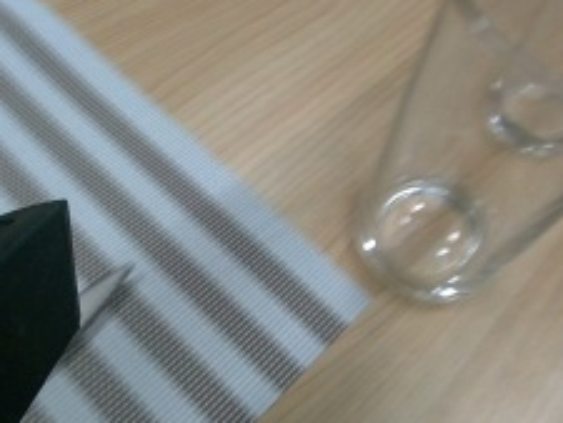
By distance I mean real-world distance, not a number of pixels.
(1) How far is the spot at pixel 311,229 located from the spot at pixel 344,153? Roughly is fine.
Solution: approx. 0.04 meters
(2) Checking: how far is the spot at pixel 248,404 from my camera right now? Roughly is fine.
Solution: approx. 0.18 meters
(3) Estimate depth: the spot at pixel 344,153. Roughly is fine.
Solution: approx. 0.24 meters
